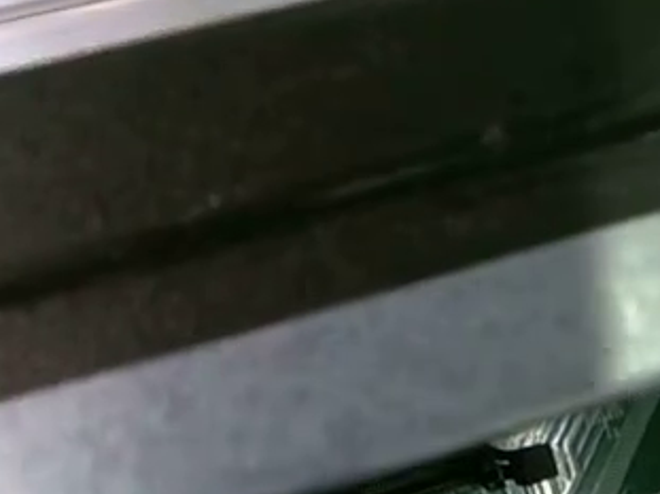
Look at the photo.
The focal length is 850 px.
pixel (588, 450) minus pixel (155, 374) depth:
6 in
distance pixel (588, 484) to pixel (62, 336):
7 in
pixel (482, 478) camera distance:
7 in
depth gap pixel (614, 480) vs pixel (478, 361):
6 in
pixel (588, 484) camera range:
7 in
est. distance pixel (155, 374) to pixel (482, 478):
6 in
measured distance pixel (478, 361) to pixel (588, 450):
7 in
